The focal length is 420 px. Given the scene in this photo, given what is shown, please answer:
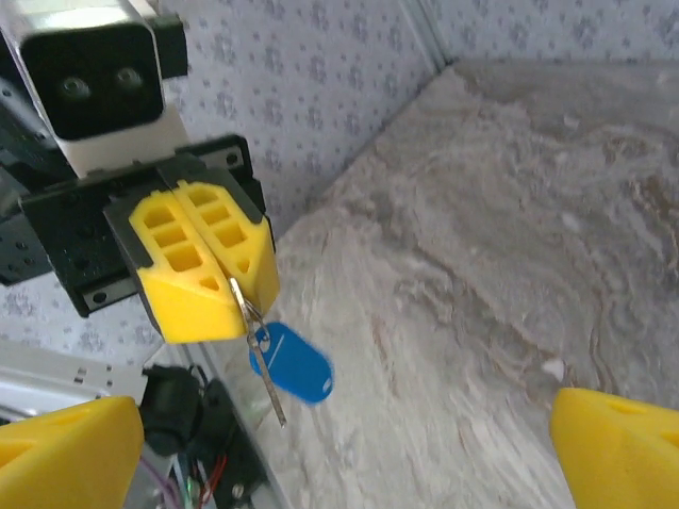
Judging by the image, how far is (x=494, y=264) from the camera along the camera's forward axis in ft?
1.64

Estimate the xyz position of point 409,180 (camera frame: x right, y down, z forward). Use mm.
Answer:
(115, -122, 686)

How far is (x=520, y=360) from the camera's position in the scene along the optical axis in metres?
0.41

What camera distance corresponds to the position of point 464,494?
0.37m

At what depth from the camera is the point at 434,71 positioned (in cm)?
90.0

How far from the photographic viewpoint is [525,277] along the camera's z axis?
0.47 m

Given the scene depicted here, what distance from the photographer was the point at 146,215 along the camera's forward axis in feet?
0.52

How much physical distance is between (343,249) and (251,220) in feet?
1.68

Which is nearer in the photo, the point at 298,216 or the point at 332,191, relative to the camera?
the point at 332,191

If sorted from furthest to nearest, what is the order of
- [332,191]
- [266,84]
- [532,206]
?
[332,191] > [266,84] > [532,206]

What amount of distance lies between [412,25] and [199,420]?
0.81 metres

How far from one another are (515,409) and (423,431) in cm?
9.5

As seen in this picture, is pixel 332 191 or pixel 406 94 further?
pixel 406 94

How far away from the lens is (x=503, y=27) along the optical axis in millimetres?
715

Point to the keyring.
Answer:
(249,316)

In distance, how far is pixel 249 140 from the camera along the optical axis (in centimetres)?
75.2

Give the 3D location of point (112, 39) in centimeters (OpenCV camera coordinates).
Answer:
(-7.7, -7.3, 14.0)

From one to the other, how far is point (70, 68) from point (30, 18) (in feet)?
0.05
